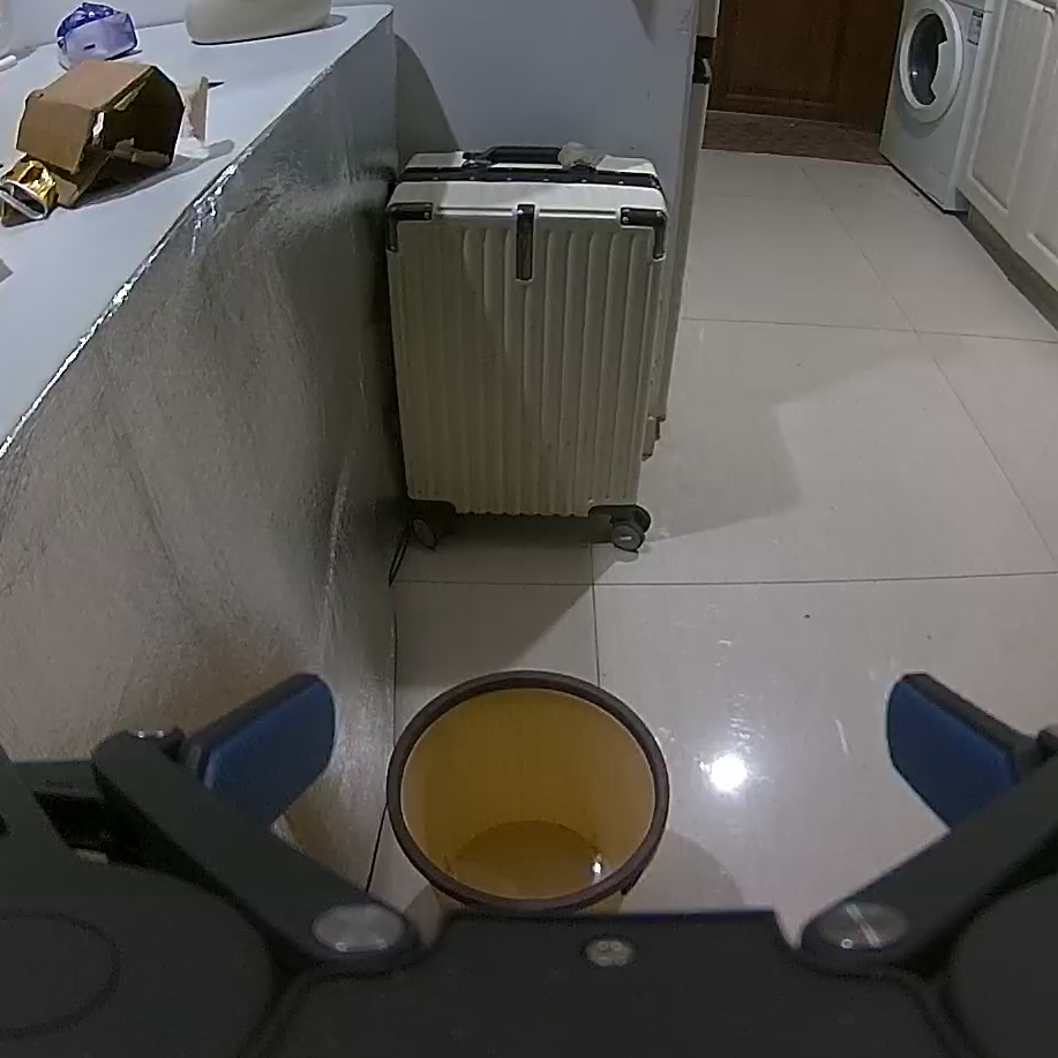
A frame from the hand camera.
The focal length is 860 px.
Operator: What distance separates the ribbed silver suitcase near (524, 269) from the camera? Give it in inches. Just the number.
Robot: 40.0
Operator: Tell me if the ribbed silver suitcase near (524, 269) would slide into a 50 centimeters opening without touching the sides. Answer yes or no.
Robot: yes
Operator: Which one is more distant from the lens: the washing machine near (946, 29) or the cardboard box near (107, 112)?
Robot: washing machine
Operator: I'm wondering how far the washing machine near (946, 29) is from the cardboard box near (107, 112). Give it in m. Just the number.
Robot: 2.663
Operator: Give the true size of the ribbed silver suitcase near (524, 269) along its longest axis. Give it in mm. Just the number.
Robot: 521
